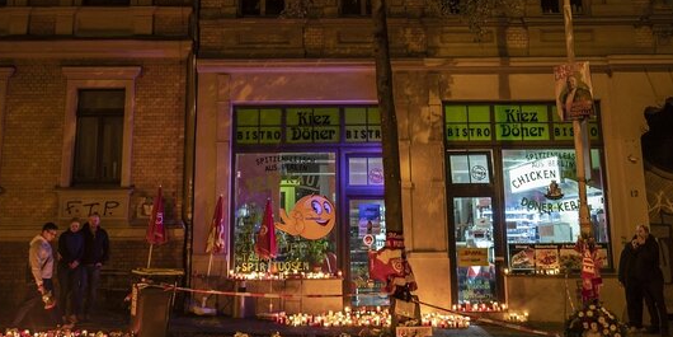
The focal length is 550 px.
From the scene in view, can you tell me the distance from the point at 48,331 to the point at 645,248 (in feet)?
32.4

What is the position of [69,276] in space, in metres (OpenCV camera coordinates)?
(-4.58, 1.85, 9.23)

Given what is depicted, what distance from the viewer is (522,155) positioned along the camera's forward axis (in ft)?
40.0

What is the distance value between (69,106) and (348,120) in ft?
20.1

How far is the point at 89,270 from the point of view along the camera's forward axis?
31.6 feet

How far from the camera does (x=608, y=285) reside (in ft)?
37.1

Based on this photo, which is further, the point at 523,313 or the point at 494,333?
the point at 523,313

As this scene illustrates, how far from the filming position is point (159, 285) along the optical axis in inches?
299

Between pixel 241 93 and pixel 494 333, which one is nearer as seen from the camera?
pixel 494 333

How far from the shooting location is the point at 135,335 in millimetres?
7551

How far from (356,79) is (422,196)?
2.98m

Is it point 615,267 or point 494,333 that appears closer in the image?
point 494,333

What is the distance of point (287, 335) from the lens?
9.08 metres

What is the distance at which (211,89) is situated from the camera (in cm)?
1218

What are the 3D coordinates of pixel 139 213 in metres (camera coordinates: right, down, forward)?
(-4.18, 0.95, 11.53)

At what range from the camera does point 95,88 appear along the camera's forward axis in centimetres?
1215

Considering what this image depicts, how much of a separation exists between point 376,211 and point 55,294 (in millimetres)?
6626

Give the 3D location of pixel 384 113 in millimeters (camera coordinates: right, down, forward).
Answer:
(739, -838, 8595)

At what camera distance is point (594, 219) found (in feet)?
38.8

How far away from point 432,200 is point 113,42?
7720 mm

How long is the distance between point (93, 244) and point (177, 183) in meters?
2.54
